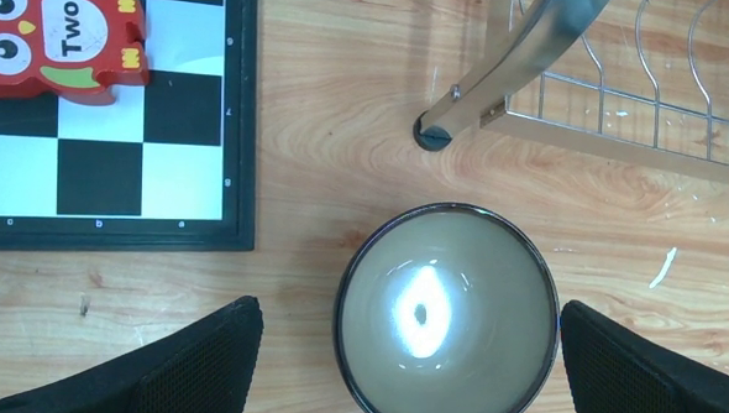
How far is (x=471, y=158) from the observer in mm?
318

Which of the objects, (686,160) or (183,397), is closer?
(183,397)

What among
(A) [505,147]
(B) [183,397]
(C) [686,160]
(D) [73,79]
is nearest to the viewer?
(B) [183,397]

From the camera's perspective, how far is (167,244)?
25.9cm

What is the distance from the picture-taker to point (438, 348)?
29.5cm

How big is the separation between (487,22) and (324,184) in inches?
5.66

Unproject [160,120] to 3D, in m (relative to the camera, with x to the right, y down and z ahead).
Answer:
(-0.096, -0.040, 0.265)

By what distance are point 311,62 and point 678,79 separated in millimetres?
252

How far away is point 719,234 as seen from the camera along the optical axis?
13.73 inches

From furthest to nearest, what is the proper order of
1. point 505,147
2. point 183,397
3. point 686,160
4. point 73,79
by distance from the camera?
point 505,147
point 686,160
point 73,79
point 183,397

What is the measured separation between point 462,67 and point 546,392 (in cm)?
20.4

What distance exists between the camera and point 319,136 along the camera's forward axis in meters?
0.301

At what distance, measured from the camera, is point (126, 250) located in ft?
0.845

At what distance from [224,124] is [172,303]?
0.307 ft

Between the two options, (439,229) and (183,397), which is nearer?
(183,397)

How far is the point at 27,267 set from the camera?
26.5cm

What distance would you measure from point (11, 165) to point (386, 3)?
0.683ft

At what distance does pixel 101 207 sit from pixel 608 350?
229 mm

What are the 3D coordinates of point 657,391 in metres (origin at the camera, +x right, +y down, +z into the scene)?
(0.049, 0.031, 0.084)

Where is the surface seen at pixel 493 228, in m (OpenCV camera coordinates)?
(0.063, 0.011, 0.255)

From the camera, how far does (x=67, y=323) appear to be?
265 millimetres

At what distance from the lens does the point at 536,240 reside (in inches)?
12.60
